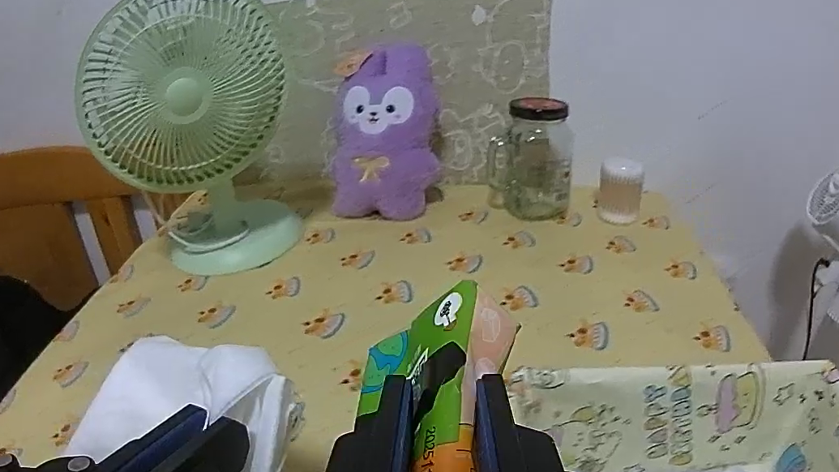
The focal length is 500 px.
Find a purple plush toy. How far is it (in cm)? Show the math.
Position in the image: (384, 164)
Edge pixels: (338, 131), (432, 131)
Span in pixels = 432 − 338 = 94 px
Actual span ≈ 11.7 cm
Depth = focal length × actual span / span in pixels = 500 × 11.7 / 94 = 62.2 cm
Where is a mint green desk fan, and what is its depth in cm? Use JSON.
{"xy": [181, 76], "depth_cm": 37.8}
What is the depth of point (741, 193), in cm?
67.9
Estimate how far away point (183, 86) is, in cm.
37.8
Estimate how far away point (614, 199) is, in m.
0.586
